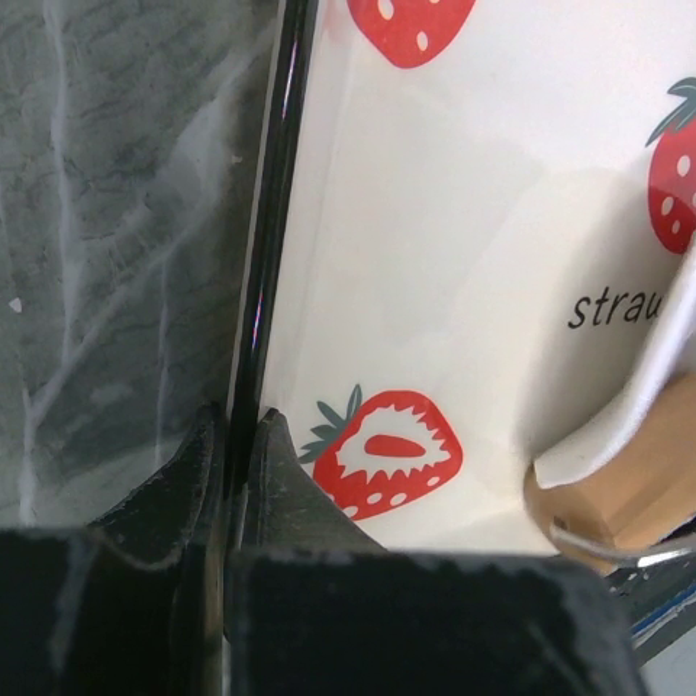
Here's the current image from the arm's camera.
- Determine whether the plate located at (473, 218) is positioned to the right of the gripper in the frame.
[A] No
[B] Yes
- B
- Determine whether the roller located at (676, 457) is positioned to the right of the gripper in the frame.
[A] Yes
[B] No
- A
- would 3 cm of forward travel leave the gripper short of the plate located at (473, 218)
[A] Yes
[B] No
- A
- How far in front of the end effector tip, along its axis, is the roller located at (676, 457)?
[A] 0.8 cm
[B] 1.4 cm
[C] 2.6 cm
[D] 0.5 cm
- C
